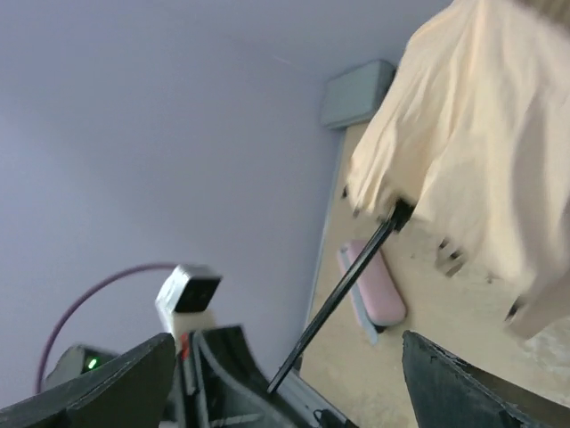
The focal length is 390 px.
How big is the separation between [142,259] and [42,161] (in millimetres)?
270

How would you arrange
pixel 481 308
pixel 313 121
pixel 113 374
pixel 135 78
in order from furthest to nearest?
pixel 313 121, pixel 135 78, pixel 481 308, pixel 113 374

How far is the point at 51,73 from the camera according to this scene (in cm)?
69.2

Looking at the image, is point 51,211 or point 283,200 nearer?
point 51,211

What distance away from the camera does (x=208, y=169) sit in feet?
2.819

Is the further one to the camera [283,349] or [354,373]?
[283,349]

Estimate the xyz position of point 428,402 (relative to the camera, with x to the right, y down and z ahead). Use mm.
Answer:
(38, 50, 100)

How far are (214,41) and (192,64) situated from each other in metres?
0.068

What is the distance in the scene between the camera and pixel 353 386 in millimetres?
780

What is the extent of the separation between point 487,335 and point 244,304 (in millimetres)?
556

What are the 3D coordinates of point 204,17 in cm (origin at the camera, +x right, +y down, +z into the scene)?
(-16.5, -40.3, 79.7)

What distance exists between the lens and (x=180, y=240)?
2.780 ft

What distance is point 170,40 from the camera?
30.37 inches

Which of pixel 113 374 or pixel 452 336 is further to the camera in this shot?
pixel 452 336

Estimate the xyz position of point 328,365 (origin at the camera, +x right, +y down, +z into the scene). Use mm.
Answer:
(96, 336, 853)

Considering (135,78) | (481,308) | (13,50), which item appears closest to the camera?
(481,308)

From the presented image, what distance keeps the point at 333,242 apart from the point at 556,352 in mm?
481

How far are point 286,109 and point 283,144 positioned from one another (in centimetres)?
8.1

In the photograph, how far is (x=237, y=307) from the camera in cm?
93.6

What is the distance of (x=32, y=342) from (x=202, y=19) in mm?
737

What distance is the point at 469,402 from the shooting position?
83 millimetres

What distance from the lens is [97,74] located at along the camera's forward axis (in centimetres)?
72.6

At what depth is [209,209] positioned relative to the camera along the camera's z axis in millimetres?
864
